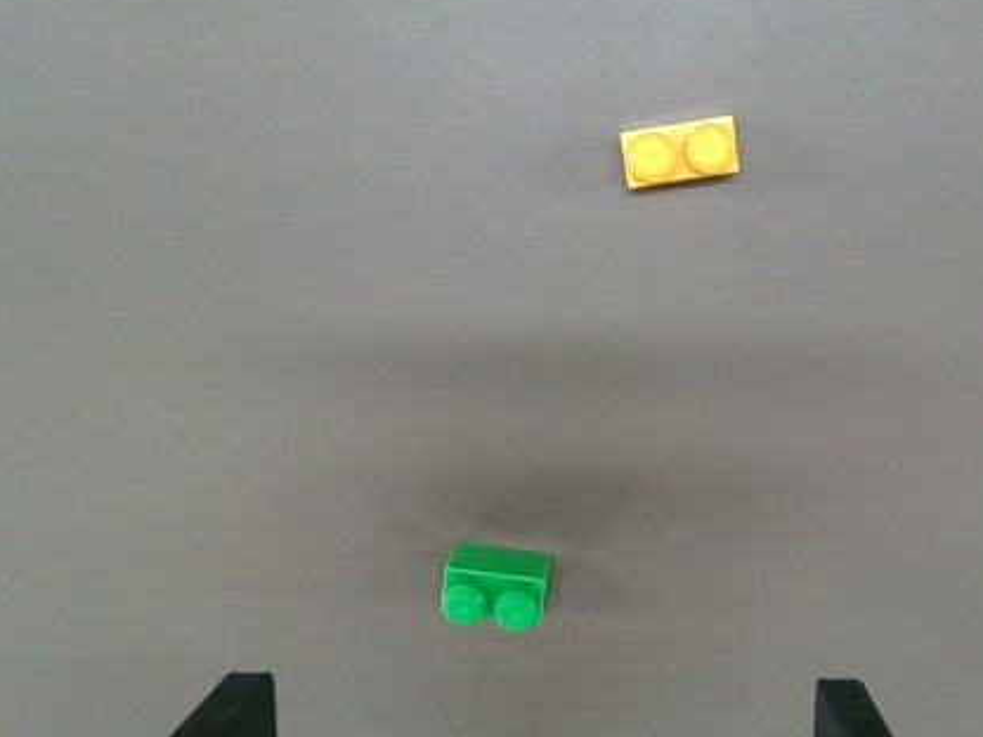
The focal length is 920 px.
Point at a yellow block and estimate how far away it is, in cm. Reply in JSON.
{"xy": [681, 152], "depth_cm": 51.2}
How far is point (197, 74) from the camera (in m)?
0.514
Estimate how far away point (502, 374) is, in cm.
55.1
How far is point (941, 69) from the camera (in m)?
0.512
